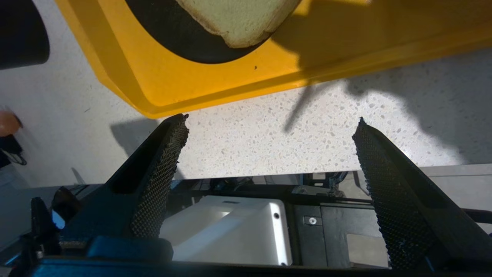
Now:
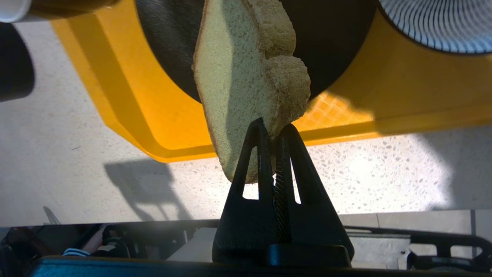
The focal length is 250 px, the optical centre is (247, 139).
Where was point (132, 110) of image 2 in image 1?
[122, 67]
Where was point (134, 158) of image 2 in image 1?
[132, 118]
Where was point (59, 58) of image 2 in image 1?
[63, 21]
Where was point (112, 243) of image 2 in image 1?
hidden
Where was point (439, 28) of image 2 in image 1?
out of view
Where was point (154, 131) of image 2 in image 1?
[143, 88]
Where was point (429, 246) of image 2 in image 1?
hidden
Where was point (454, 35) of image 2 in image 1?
out of view
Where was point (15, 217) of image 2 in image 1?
[53, 178]
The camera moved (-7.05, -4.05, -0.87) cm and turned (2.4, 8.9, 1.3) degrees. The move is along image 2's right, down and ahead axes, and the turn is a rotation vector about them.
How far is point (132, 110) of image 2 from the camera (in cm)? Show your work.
In image 1: (122, 67)
Lens distortion: small
Corrected for the turn = (122, 67) rotated by (-2.4, -8.9, -1.3) degrees = (69, 75)
Disparity in x = 69 - 132 = -63 px
Pixels from centre = 69 - 247 = -178 px
Depth = (focal length × move right - pixels from centre × move ahead) / disparity = (250 × (-7.05) - (-178) × (-0.87)) / (-63) = (-1762.5 - 154.86) / (-63) = -1917.36 / (-63) = 30.4 cm
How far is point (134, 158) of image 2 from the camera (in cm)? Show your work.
In image 1: (132, 118)
Lens distortion: small
Corrected for the turn = (132, 118) rotated by (-2.4, -8.9, -1.3) degrees = (81, 130)
Disparity in x = 81 - 134 = -53 px
Pixels from centre = 81 - 247 = -166 px
Depth = (focal length × move right - pixels from centre × move ahead) / disparity = (250 × (-7.05) - (-166) × (-0.87)) / (-53) = (-1762.5 - 144.42) / (-53) = -1906.92 / (-53) = 36.0 cm
